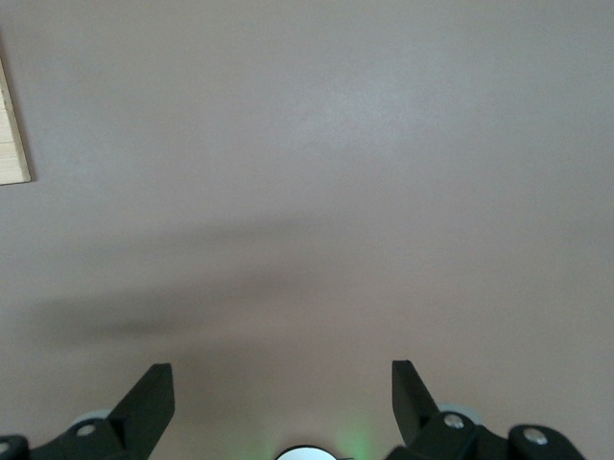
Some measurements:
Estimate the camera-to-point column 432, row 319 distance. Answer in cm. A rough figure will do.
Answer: 65 centimetres or so.
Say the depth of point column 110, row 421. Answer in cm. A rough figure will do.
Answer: Depth: 11 centimetres.
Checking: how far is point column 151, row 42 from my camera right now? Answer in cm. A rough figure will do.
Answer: Looks like 57 centimetres.
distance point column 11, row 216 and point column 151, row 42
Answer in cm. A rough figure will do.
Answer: Just about 37 centimetres.
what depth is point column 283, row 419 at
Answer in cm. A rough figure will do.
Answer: 69 centimetres.
